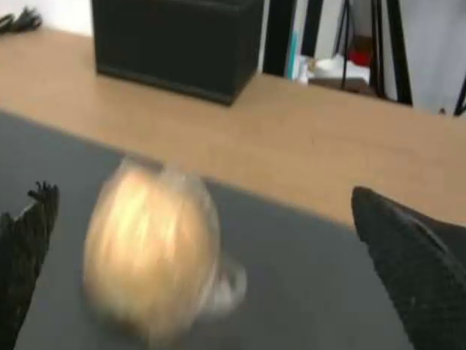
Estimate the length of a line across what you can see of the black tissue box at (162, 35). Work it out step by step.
Actual size ≈ 21.1 cm
Edges: (94, 31), (259, 43)
Size in pixels = √((259 − 94)² + (43 − 31)²) = 165 px
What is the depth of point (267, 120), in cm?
39.7
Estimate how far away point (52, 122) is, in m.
0.39
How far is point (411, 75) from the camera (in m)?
2.35
